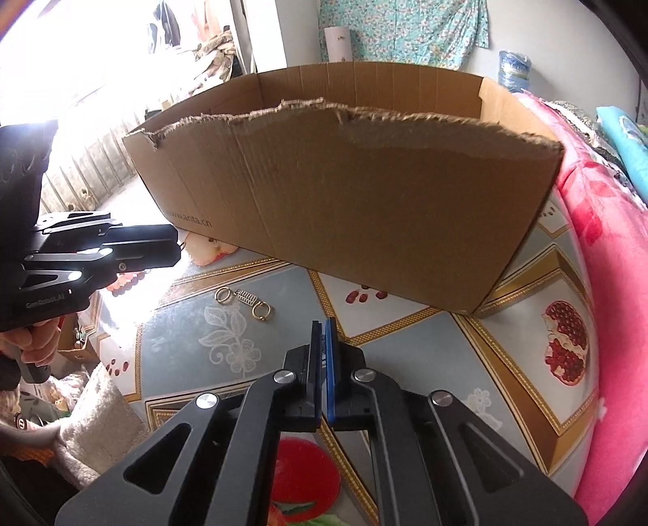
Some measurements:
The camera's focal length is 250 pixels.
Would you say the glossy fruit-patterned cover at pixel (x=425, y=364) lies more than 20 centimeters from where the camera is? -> No
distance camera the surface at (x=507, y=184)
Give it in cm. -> 6.6 centimeters
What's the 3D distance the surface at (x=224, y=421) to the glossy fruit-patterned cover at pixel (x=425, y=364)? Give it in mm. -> 105 millimeters
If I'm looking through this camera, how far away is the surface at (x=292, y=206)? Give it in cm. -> 12.9 centimeters
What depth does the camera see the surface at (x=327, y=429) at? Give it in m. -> 0.107 meters
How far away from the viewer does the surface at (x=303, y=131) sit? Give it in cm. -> 8.9 centimeters
